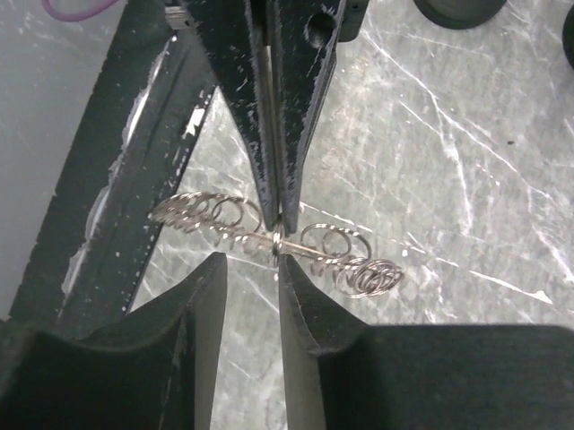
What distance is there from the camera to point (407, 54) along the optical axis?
1.400ft

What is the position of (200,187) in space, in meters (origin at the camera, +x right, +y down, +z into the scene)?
(-0.094, -0.030, 0.417)

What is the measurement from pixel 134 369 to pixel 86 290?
1.356 ft

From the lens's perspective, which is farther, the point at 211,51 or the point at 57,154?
the point at 57,154

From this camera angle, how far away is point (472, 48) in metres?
0.43

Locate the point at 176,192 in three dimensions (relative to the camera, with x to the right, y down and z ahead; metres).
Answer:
(-0.120, -0.025, 0.415)

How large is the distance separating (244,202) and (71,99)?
0.700ft

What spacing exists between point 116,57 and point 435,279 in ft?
1.37

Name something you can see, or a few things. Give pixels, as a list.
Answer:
- keyring (350,264)

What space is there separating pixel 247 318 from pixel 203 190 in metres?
0.15

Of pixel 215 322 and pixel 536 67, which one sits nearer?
pixel 215 322

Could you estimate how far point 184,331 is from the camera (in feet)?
0.25

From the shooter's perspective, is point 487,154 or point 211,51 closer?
point 211,51

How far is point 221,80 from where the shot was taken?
0.11m

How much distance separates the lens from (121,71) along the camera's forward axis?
15.72 inches

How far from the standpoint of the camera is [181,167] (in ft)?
1.35

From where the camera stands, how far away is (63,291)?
0.40 m

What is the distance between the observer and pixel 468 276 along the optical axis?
1.445 feet
